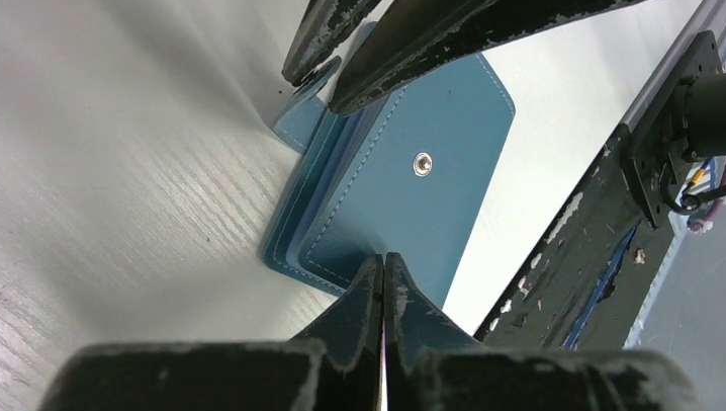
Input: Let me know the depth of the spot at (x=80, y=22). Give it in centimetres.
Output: 12.3 centimetres
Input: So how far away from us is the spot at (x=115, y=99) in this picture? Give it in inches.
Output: 5.0 inches
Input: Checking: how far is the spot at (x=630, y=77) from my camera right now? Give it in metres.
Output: 0.301 metres
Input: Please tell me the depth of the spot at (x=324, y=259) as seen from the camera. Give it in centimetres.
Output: 14.2 centimetres
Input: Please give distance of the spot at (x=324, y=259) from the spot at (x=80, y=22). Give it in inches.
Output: 3.7 inches
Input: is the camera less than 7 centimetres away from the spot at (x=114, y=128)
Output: No
